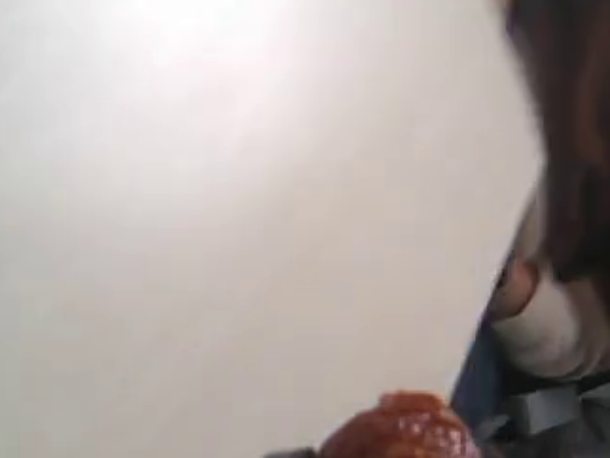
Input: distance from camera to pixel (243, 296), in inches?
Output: ~17.9 in.
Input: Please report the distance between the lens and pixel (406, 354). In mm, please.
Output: ~581 mm.
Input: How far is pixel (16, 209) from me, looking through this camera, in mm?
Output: ~354 mm.
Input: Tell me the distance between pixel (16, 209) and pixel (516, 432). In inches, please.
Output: ~39.4 in.
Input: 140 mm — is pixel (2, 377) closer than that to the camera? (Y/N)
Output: N.
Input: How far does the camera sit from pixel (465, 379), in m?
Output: ~1.098 m.
